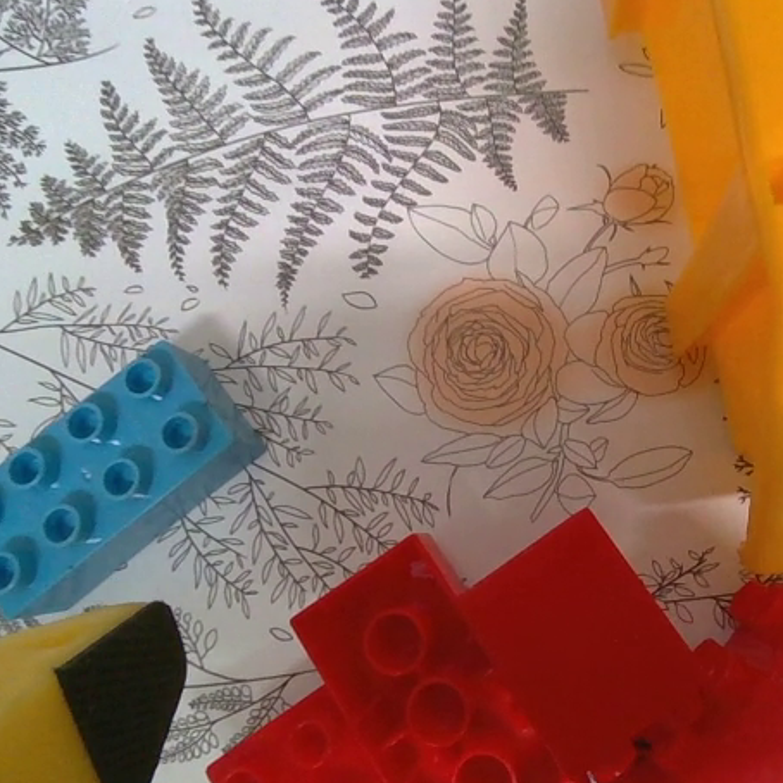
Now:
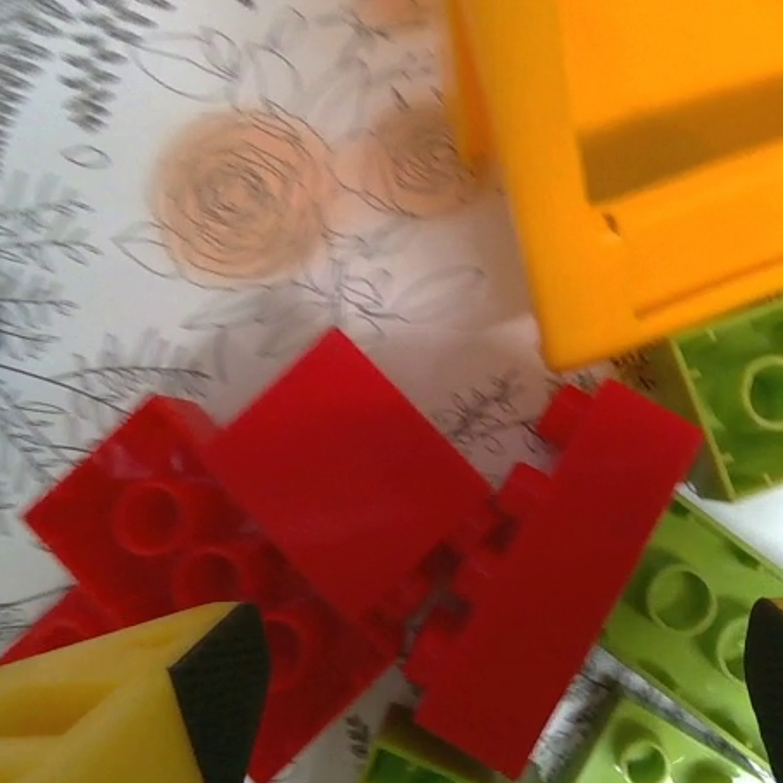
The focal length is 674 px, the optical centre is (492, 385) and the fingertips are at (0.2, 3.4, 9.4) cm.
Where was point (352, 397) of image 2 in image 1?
[595, 574]
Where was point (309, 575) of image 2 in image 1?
[538, 729]
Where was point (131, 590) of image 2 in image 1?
[371, 703]
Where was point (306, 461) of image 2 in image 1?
[548, 624]
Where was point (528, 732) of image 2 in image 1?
out of view
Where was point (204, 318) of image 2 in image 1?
[441, 456]
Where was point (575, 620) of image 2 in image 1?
out of view
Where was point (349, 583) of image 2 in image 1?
[572, 743]
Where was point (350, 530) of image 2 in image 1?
[579, 695]
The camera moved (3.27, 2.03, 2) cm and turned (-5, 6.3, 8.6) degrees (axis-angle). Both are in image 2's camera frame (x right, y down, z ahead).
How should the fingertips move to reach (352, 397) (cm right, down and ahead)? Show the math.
Match in image 1: (595, 574)
Lens distortion: small
Corrected for the turn = (595, 574) rotated by (5, -6.3, -8.6) degrees = (541, 499)
Parallax in x = 541 − 352 = 189 px
Pixels from centre = 541 − 492 = 49 px
Depth = (focal length × move right − pixels from centre × move ahead) ÷ parallax = (674 × 3.27 − 49 × 2) ÷ 189 = (2203.98 − 98) ÷ 189 = 2105.98 ÷ 189 = 11.1 cm
Right of the camera = (x − centre x) × depth ÷ focal length = (352 − 492) × 11.1 ÷ 674 = -2.3 cm
Down from the camera = (y − centre y) × depth ÷ focal length = (397 − 385) × 11.1 ÷ 674 = 0.2 cm
From the fingertips = (right, down, depth) − fingertips = (-2.3, 0.2, 11.1) − (0.2, 3.4, 9.4) = (-2.5, -3.2, 1.7) cm
Between the fingers? no
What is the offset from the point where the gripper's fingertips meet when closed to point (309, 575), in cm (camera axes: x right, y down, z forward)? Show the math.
Match in image 1: (538, 729)
Lens distortion: small
Corrected for the turn = (538, 729) rotated by (5, -6.3, -8.6) degrees = (508, 652)
Parallax in x = 508 − 309 = 199 px
Pixels from centre = 508 − 492 = 16 px
Depth = (focal length × move right − pixels from centre × move ahead) ÷ parallax = (674 × 3.27 − 16 × 2) ÷ 199 = (2203.98 − 32) ÷ 199 = 2171.98 ÷ 199 = 10.9 cm
Right of the camera = (x − centre x) × depth ÷ focal length = (309 − 492) × 10.9 ÷ 674 = -3.0 cm
Down from the camera = (y − centre y) × depth ÷ focal length = (575 − 385) × 10.9 ÷ 674 = 3.1 cm
From the fingertips = (right, down, depth) − fingertips = (-3.0, 3.1, 10.9) − (0.2, 3.4, 9.4) = (-3.2, -0.3, 1.5) cm
Between the fingers? no
